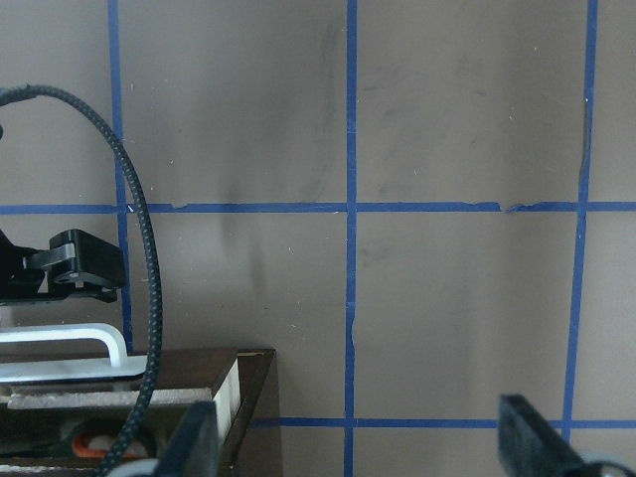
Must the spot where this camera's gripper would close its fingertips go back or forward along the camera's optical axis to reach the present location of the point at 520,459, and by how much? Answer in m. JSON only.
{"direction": "back", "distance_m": 0.032}

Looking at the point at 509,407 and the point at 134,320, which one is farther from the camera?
the point at 134,320

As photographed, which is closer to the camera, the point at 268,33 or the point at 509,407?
the point at 509,407

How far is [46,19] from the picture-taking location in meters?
0.473

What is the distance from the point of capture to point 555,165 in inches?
18.70

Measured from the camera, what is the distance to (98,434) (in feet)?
1.221

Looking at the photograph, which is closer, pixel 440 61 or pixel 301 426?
pixel 440 61

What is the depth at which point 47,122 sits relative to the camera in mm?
486

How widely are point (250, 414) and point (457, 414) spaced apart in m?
0.260

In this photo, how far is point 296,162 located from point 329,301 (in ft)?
0.502

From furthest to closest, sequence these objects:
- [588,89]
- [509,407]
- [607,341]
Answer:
[607,341] > [588,89] > [509,407]

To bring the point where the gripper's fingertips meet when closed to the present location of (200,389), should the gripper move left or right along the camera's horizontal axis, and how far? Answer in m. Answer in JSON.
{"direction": "left", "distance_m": 0.101}

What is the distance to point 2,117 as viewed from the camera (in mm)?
487

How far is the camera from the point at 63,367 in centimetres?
38.5

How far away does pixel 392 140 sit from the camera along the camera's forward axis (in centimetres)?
47.7

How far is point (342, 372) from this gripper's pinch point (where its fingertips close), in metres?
0.360

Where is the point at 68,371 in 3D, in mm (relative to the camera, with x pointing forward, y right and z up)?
(382, -209, -109)

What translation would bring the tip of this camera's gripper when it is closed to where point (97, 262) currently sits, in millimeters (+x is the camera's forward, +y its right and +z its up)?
(195, -183, 40)

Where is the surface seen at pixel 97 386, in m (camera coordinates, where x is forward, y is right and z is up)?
(0.373, -0.179, -0.118)

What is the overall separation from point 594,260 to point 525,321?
96 mm

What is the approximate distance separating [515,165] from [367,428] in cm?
32.7

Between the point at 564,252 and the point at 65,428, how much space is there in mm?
499

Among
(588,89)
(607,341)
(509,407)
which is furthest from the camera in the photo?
(607,341)

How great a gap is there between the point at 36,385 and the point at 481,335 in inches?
16.81

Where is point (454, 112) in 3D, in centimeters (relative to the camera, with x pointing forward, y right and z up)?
(47.2, 13.8, 13.0)

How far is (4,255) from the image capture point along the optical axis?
316 mm

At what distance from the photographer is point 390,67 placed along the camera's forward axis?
18.43 inches
